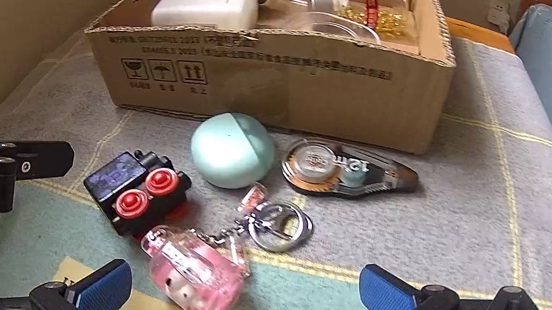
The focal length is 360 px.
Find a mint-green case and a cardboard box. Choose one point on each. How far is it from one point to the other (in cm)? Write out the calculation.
Mint-green case: pixel (233, 157), depth ≈ 20.7 cm
Cardboard box: pixel (278, 85), depth ≈ 21.3 cm
Gap in the image plane ≈ 5.2 cm
Depth gap = 21.3 − 20.7 = 0.6 cm
Total distance = √(gap in the image plane² + depth gap²) = √(5.2² + 0.6²) = 5.2 cm
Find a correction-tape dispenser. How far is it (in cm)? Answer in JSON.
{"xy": [347, 169], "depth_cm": 20.7}
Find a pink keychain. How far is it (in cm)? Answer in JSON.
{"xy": [197, 278], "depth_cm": 15.4}
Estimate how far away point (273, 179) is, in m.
0.22
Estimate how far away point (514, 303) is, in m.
0.07
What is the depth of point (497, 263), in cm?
16.8
